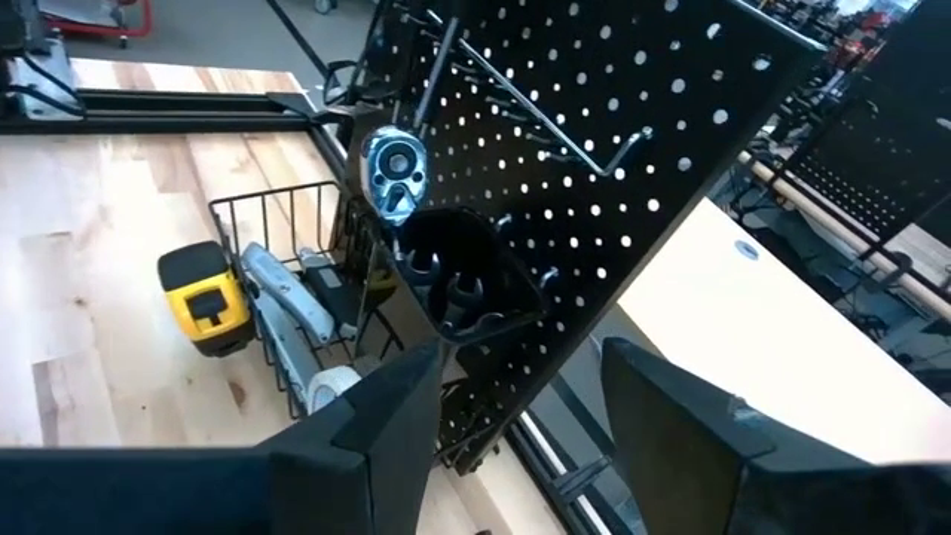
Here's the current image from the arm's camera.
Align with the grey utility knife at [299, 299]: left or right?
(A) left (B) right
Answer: (A)
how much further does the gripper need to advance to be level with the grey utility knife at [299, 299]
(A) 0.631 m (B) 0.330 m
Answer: (B)
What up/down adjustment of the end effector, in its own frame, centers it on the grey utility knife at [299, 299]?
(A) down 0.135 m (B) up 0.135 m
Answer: (A)
